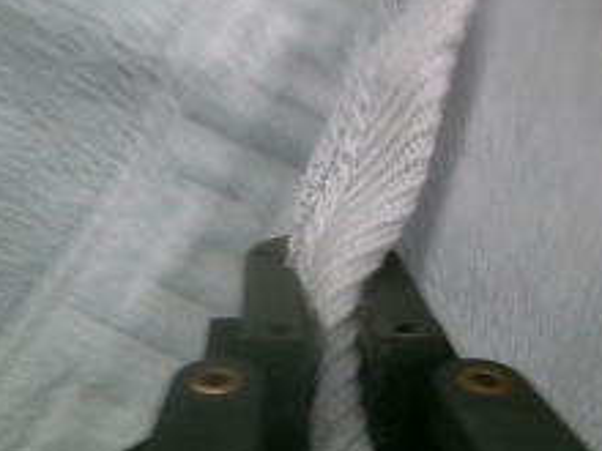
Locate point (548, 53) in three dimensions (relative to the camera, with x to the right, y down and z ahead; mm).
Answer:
(82, -57, 205)

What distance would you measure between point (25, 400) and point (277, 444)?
2.32 inches

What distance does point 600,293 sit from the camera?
160 millimetres

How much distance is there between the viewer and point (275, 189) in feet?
0.52

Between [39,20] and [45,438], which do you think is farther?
[39,20]

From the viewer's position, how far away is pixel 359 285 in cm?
9.1

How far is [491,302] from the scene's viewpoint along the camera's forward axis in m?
0.15

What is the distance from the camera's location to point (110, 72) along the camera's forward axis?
0.17m

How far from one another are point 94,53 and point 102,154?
1.31 inches

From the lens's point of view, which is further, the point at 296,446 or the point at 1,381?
the point at 1,381

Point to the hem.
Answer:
(337, 181)

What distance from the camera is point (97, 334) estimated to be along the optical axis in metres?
0.12

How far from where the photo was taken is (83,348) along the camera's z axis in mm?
116

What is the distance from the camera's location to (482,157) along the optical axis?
0.18m

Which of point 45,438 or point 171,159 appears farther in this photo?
point 171,159

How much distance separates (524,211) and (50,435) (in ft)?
0.44

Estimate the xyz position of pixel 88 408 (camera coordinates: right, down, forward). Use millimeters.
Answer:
(-40, 34, 108)

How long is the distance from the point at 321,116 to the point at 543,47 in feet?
0.28
